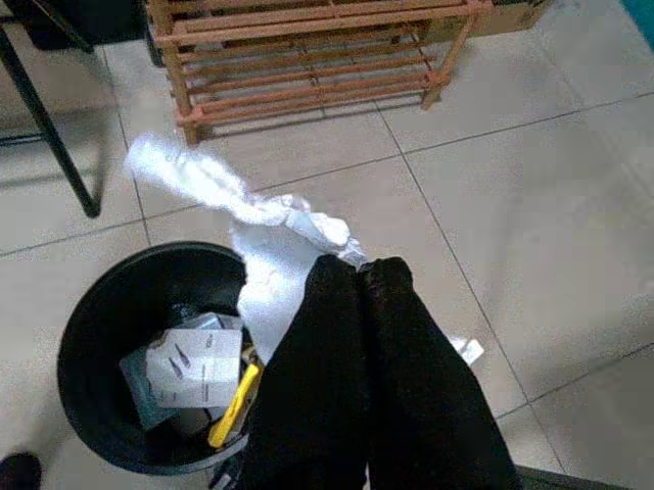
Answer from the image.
How far is the surface at 580,265 from where the picture was taken?

About 83.7 centimetres.

How far is the surface at 93,208 from where the picture was taken?

About 72.4 centimetres.

How far is the surface at 189,445 from where the picture was taken?

About 53.1 centimetres.

How far is the surface at 594,94 from where the picture was taken?

About 101.1 centimetres.

